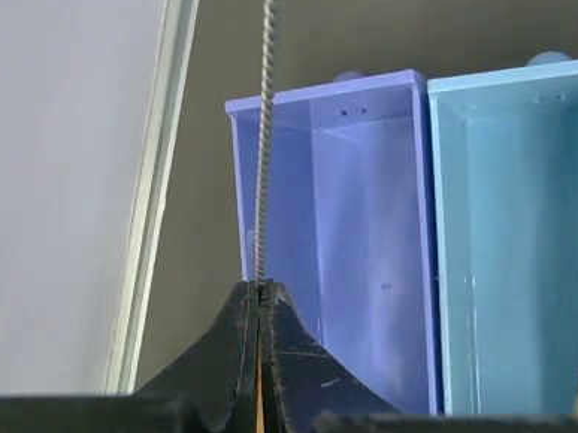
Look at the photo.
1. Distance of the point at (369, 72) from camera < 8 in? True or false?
false
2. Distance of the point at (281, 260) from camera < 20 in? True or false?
true
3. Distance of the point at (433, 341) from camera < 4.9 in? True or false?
false
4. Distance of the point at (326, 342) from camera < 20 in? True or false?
true
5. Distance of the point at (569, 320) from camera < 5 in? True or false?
false
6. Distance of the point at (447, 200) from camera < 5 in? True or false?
false
